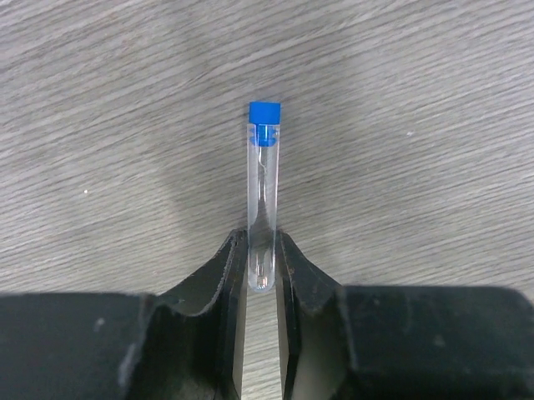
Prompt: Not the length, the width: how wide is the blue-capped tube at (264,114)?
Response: around 0.012 meters

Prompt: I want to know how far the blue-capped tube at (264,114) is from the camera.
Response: around 0.128 meters

